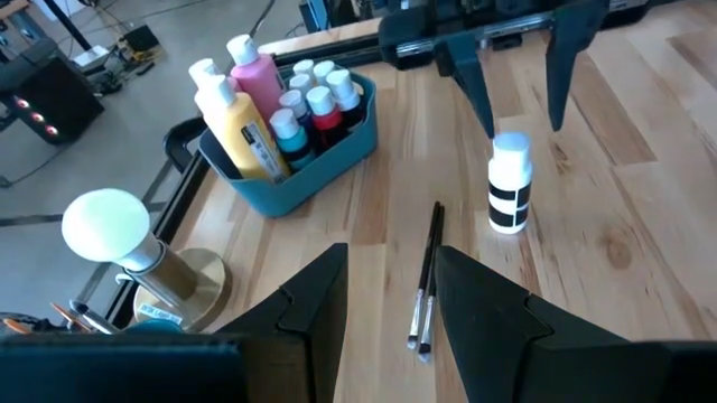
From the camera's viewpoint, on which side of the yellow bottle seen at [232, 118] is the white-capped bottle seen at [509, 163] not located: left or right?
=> Left
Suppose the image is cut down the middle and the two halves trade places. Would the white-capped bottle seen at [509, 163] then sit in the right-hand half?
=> No
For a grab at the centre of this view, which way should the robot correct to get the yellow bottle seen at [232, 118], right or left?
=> Left
